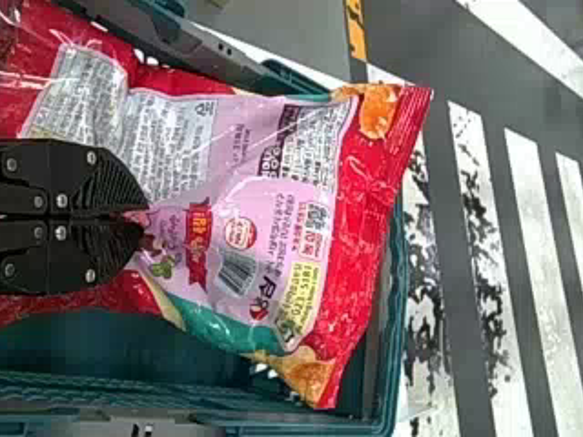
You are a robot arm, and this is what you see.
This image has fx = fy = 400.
**Could you check which is nearer to the camera, pixel column 518, row 19 or pixel column 490, row 406?**
pixel column 490, row 406

**how far away is pixel column 525, row 70 from the camera in this shot
In meters, please. No need to be exact. Leave out the unit.**
3.4

**How far from pixel column 578, row 368 is pixel column 518, row 19, in meters? No need to be exact. Leave out the unit.**
2.8

**Could you estimate how far pixel column 478, row 341 is from the camera, in meters? No need to be exact. Leave out the unit.**
2.1

**Distance of pixel column 496, row 350 relative to pixel column 478, row 341, in meters? No need to be exact. Leave out the unit.**
0.2

